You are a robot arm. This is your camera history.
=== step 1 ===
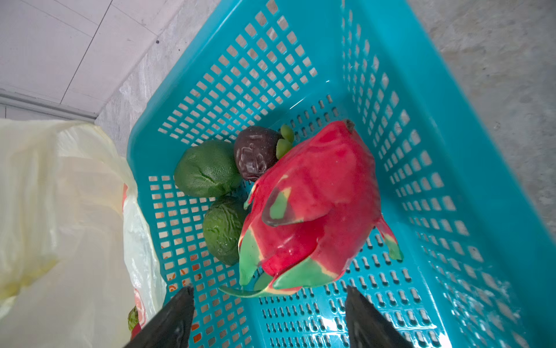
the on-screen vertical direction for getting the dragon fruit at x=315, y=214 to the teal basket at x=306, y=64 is up
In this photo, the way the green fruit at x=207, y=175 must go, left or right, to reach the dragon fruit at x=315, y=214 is right.
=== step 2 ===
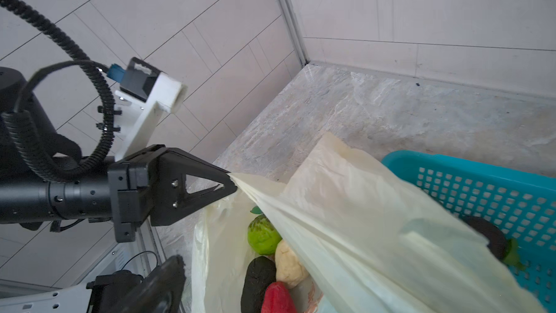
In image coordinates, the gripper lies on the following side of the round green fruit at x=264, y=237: right.
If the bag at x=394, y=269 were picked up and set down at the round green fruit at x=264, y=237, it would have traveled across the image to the left.
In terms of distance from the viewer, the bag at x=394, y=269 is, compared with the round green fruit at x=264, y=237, closer.
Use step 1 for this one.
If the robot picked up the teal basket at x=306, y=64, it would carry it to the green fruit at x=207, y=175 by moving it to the left in the frame.
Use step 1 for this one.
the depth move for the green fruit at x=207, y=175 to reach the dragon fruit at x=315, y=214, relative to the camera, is closer
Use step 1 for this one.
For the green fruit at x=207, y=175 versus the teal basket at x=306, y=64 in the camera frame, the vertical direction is down.
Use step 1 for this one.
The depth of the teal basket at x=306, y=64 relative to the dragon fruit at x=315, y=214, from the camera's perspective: farther.
